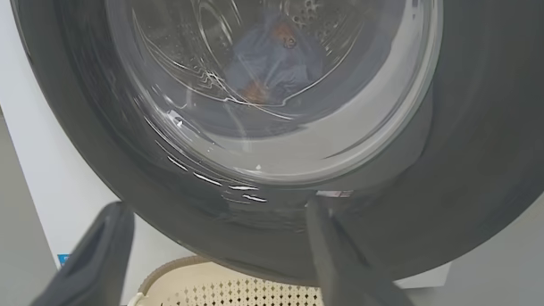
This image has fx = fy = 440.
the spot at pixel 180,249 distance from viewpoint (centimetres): 58.4
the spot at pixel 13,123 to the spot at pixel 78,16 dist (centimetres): 15.8
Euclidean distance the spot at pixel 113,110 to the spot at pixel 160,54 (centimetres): 7.8
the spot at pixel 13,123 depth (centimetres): 47.0
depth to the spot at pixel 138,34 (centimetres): 44.4
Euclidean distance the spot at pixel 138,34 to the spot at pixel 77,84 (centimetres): 8.2
